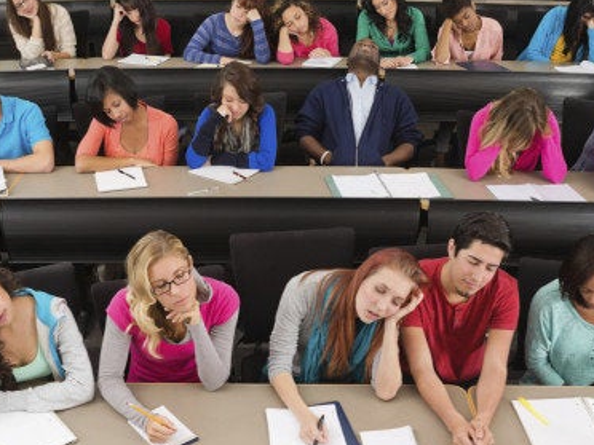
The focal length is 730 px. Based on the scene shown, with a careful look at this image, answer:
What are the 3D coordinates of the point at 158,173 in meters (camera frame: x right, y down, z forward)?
(-0.69, -0.25, 3.62)

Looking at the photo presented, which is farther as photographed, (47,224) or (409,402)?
(47,224)

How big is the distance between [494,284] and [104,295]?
1336 mm

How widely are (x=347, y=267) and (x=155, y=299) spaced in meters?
0.91

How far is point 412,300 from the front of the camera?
7.42 feet

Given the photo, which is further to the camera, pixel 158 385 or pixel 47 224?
pixel 47 224

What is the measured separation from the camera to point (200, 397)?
2245mm

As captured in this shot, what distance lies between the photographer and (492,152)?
11.4 feet

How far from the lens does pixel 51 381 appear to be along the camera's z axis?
232 centimetres

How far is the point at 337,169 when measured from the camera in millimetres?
3687

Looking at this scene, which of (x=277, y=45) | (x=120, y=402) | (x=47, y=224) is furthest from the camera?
(x=277, y=45)

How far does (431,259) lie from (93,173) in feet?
5.98

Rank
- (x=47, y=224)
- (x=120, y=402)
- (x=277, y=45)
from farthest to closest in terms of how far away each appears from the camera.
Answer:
1. (x=277, y=45)
2. (x=47, y=224)
3. (x=120, y=402)

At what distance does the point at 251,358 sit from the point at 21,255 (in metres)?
1.20

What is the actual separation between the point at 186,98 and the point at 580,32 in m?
2.73

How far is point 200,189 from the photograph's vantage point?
3.44m

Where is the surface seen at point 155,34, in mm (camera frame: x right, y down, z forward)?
(-1013, -1350, 5217)

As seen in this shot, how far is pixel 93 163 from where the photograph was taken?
11.8ft

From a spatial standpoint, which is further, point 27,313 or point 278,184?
point 278,184

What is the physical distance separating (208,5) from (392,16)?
174 centimetres

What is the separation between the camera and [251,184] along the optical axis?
3.53 m

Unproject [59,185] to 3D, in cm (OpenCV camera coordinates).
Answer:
(-114, -18, 349)

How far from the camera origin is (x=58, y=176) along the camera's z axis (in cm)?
361
